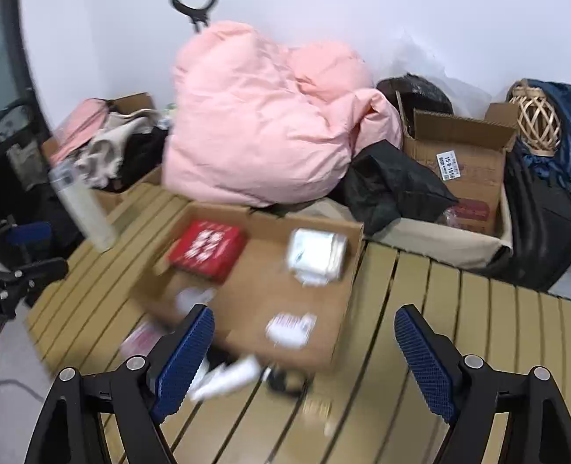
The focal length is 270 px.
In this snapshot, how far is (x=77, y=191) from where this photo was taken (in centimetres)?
42.1

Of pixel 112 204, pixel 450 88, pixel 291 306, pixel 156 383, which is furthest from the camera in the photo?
pixel 112 204

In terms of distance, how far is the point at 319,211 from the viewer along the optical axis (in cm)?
50.9

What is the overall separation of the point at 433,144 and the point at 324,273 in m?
0.352

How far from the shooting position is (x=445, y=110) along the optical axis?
1.706 feet

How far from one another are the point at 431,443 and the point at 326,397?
0.503 feet

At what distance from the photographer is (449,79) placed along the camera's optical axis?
548mm

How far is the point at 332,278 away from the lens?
15.07 inches

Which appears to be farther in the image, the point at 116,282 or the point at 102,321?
the point at 116,282

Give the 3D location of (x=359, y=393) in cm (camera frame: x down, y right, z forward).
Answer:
(20.3, 8.9, 28.4)

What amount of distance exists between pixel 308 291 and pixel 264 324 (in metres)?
0.084

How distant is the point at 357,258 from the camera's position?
13.81 inches

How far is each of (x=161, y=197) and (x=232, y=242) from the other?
326 mm

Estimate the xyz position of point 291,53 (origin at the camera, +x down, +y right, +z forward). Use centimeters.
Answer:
(-53.6, 0.8, 68.2)

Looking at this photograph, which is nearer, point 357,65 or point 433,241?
point 433,241

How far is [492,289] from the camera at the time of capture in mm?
343

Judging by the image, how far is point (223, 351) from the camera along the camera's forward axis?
12.47 inches

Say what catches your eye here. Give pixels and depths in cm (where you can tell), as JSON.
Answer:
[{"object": "red box", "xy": [206, 246], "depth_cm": 44.7}, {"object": "shallow cardboard tray", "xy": [269, 273], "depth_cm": 43.0}, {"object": "black bag", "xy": [546, 222]}, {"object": "pale cylinder", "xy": [83, 209], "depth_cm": 44.8}, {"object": "white packet", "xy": [315, 255], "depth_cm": 38.7}, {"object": "slatted table", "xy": [462, 309], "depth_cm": 33.3}]
